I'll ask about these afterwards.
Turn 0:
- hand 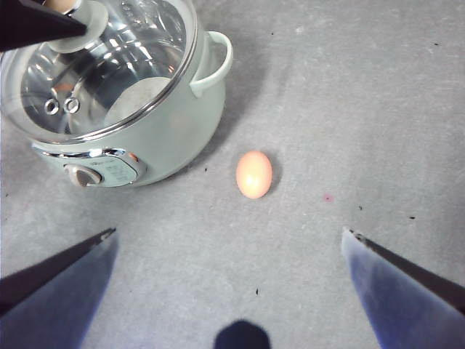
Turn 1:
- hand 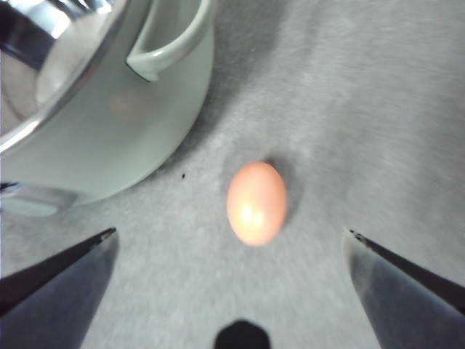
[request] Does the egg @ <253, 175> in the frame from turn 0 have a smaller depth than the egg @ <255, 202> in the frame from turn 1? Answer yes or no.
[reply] no
